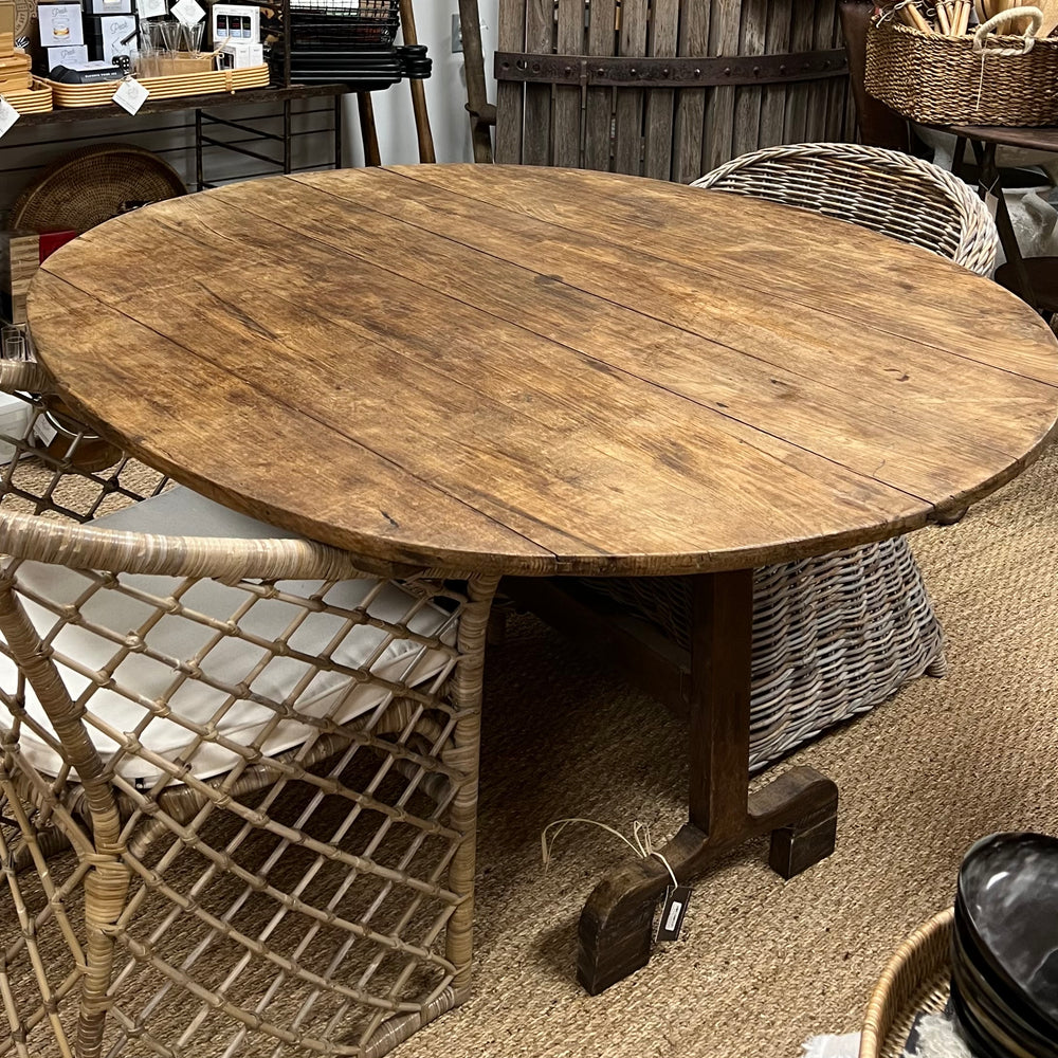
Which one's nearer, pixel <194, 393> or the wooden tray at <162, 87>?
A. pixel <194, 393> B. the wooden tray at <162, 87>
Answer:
A
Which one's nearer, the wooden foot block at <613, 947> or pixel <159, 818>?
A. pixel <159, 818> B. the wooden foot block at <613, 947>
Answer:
A
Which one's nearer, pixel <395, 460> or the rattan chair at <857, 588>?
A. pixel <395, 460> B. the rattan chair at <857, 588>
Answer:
A
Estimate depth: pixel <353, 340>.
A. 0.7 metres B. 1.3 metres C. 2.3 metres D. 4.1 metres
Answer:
C
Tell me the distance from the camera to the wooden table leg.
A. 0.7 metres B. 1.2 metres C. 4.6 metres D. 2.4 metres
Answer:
D
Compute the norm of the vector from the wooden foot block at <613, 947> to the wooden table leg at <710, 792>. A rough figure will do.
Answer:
0.2 metres
